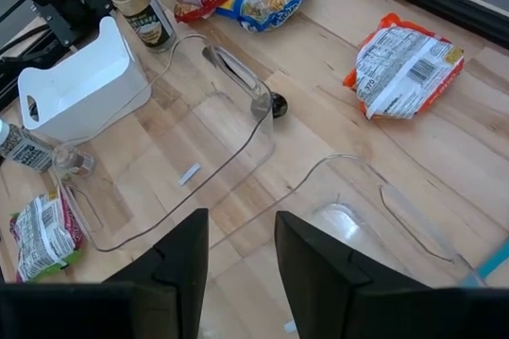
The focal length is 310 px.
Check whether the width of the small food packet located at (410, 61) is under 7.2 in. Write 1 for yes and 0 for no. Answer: 1
